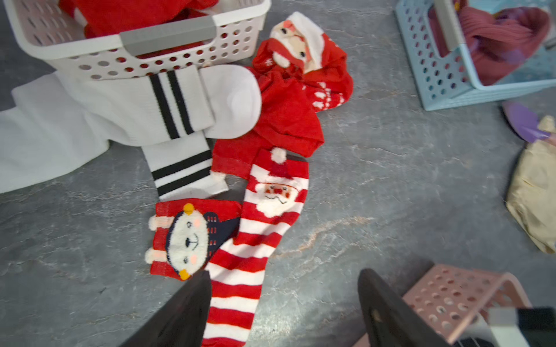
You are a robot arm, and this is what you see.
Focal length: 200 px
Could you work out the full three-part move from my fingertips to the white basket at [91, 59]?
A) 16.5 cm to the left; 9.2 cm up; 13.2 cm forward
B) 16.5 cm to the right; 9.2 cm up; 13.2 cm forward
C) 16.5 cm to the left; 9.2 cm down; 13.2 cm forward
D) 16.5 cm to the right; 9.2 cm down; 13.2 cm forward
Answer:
A
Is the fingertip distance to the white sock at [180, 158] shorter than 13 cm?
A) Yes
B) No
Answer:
B
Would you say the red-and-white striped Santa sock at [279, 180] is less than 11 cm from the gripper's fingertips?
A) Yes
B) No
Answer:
B
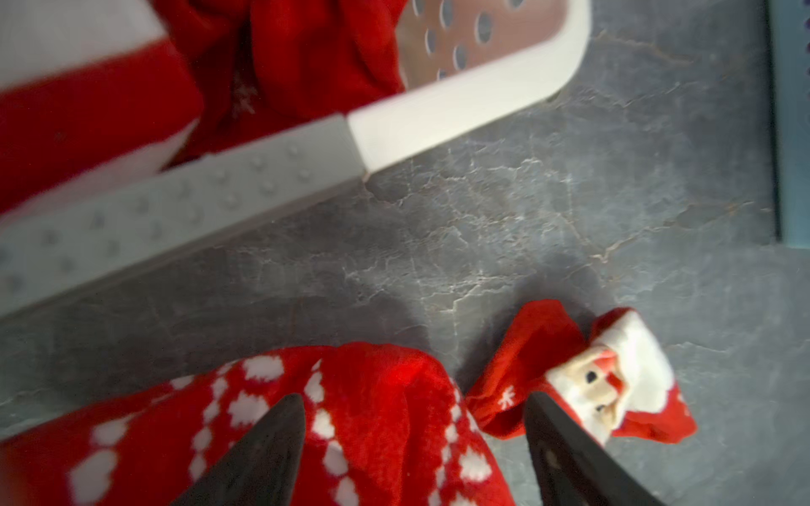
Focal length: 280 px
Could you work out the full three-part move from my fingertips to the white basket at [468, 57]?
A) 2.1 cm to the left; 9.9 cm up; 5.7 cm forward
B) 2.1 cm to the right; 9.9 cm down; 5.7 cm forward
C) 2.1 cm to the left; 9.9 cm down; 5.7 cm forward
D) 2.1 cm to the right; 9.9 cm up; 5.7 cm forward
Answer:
D
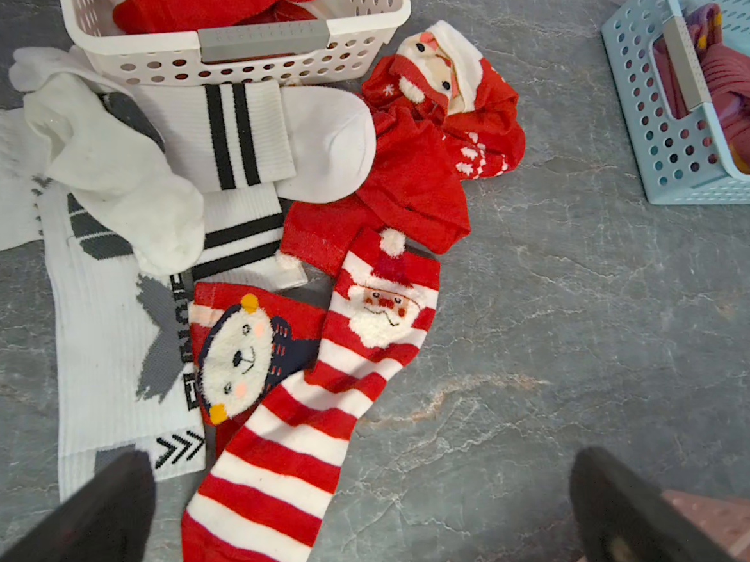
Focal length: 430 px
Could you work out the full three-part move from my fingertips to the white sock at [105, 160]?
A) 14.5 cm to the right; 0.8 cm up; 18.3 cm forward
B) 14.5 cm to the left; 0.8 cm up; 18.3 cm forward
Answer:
B
